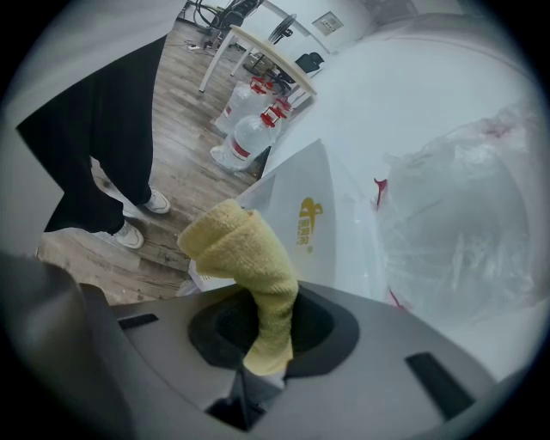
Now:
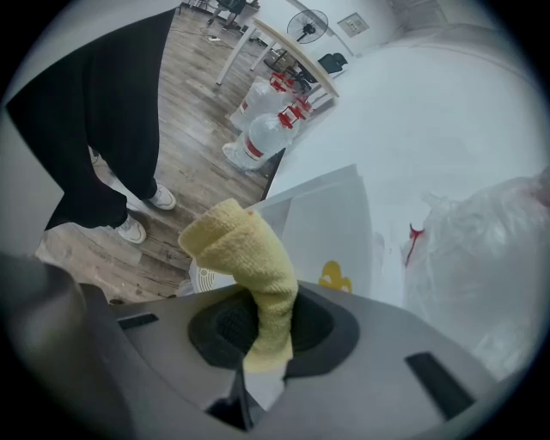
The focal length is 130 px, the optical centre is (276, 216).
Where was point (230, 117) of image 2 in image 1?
[215, 122]
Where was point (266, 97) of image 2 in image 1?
[248, 100]
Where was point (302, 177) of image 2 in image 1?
hidden
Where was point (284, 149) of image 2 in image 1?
[269, 148]
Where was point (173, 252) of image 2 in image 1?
[171, 254]
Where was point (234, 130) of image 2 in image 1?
[219, 133]
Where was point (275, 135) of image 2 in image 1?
[259, 134]
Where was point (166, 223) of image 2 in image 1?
[162, 226]
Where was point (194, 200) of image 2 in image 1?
[188, 203]
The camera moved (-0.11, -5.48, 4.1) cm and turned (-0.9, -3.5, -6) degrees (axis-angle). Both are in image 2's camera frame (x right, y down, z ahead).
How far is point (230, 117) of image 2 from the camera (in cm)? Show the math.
In image 1: (215, 122)
Lens distortion: too large to triangulate
Estimated depth ≈ 92.9 cm
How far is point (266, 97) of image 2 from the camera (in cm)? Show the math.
In image 1: (248, 100)
Lens distortion: too large to triangulate
Estimated depth ≈ 71.7 cm
